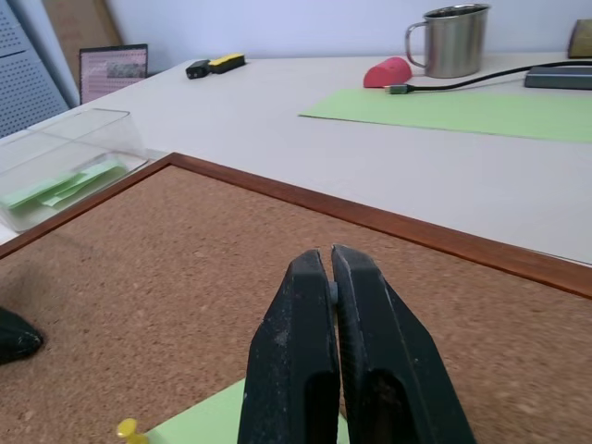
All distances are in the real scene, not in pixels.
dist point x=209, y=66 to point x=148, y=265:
58.6 cm.
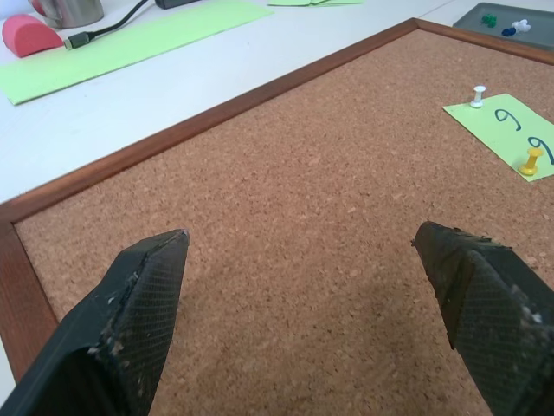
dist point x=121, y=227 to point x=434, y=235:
13.8 cm.
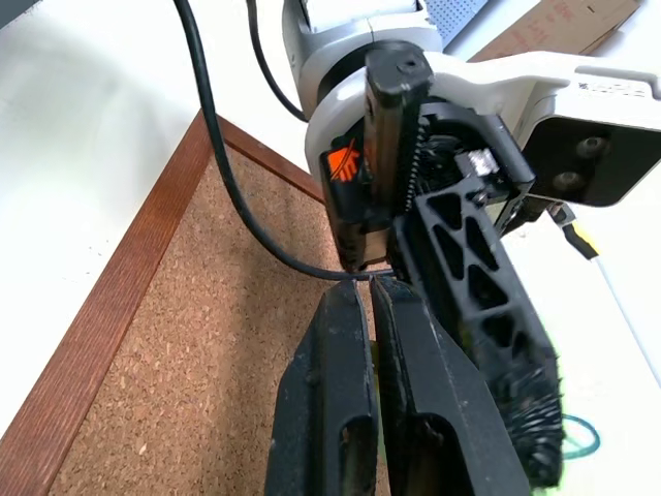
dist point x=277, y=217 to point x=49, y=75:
12.9 cm.
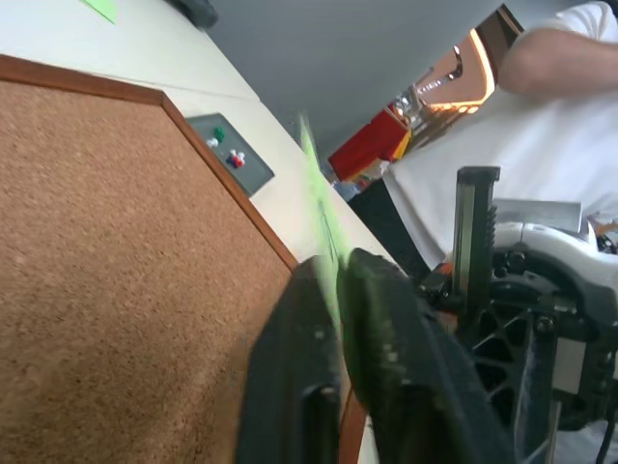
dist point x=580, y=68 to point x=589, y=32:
7.5 cm.
